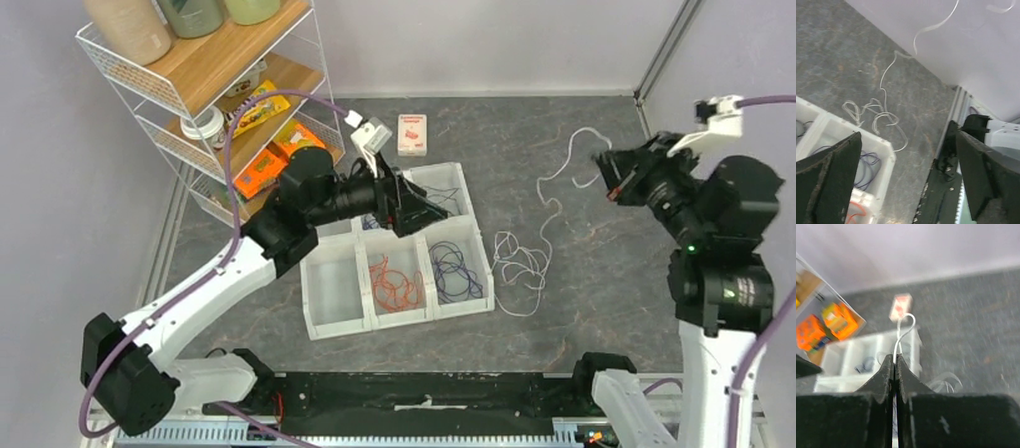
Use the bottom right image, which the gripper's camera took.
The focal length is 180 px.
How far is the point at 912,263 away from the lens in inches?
28.49

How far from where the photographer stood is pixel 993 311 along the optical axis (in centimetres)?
58.0

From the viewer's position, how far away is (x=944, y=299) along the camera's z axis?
0.68 metres

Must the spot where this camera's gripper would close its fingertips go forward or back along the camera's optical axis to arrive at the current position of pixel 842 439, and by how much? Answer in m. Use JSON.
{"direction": "back", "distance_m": 0.116}

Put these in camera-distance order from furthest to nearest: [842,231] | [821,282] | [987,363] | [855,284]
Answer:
[855,284], [842,231], [821,282], [987,363]

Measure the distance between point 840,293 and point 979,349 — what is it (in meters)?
0.76

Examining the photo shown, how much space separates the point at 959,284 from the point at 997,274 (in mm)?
127

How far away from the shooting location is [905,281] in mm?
805

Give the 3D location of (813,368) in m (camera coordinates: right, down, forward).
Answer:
(-0.188, 0.066, 0.351)

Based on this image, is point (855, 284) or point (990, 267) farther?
point (855, 284)

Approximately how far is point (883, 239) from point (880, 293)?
0.24 meters

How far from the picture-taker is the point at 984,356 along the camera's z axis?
20.56 inches

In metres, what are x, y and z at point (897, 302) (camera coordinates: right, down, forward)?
(-0.044, -0.133, 0.720)

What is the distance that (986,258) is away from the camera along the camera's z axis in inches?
25.58

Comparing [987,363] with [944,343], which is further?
[944,343]

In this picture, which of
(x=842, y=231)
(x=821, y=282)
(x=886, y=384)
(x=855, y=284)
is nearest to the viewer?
(x=886, y=384)

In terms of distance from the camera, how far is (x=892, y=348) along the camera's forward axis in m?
0.64

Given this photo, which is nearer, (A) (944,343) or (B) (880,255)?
(A) (944,343)

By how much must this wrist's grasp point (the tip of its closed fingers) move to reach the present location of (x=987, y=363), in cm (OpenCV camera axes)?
(22.7, 5.8, 36.2)

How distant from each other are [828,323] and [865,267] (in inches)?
11.56

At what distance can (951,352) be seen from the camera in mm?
564

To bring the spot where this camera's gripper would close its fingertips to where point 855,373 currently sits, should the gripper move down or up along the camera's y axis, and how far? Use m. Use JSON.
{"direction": "down", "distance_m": 0.111}

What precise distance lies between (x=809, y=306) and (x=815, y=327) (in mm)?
328

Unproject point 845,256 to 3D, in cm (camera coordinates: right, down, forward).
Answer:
(-26.6, -33.7, 75.4)

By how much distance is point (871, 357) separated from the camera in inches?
26.32

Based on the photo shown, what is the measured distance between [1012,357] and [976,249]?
375 millimetres

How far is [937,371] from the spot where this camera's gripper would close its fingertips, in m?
0.42
